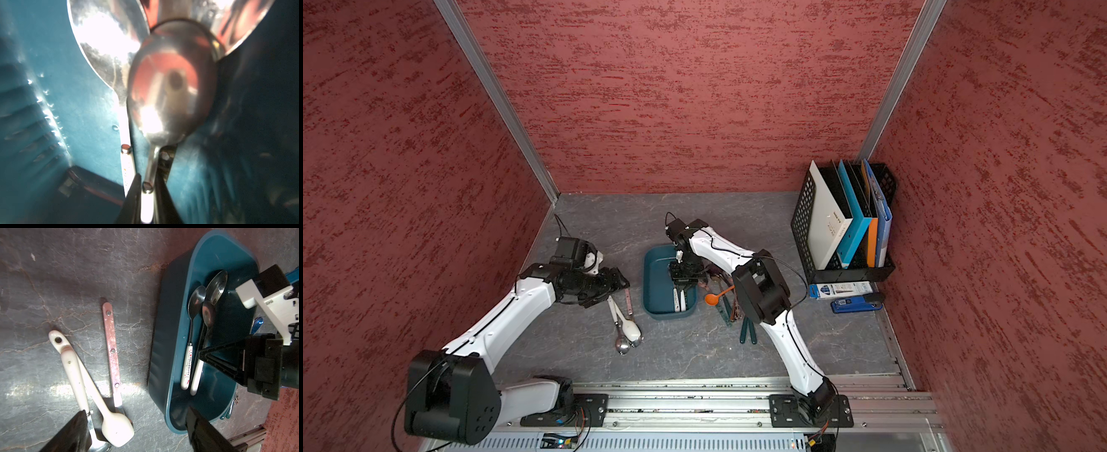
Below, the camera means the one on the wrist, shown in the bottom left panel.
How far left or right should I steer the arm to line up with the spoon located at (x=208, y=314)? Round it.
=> right 5 inches
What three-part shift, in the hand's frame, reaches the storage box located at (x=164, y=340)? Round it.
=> right 1 inch; up 1 inch; forward 4 inches
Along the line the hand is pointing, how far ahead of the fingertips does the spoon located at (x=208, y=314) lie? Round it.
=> 7 inches
